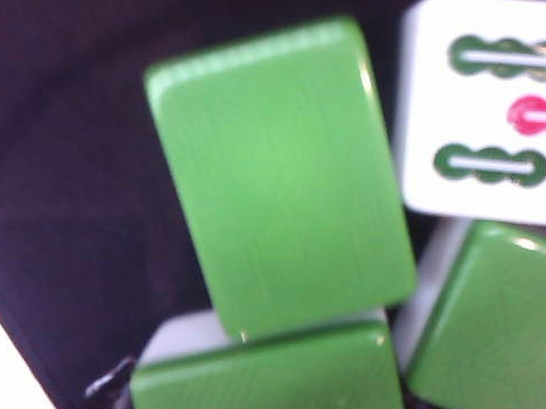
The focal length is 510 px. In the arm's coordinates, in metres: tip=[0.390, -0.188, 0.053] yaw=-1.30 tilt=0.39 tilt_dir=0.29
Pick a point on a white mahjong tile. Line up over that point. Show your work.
White mahjong tile: at (535, 115)
Going straight down, the gripper lands at: (272, 385)
Offset right in the picture ≈ 0.040 m
Offset up in the picture ≈ 0.050 m
Picture right, in the arm's axes = (cos(yaw), sin(yaw)) = (cos(-1.30), sin(-1.30)) = (0.267, -0.964)
Picture up, in the arm's axes = (-sin(yaw), cos(yaw)) = (0.964, 0.267)
Move = offset right × picture right + offset up × picture up = 0.040 × (0.267, -0.964) + 0.050 × (0.964, 0.267) = (0.059, -0.025) m
Goal = tip + move = (0.390, -0.188) + (0.059, -0.025) = (0.449, -0.213) m
Distance to move = √(0.059² + (-0.025)²) = 0.064 m
Lined up before moving (within 0.02 m)? 0.064 ≥ 0.02, so no
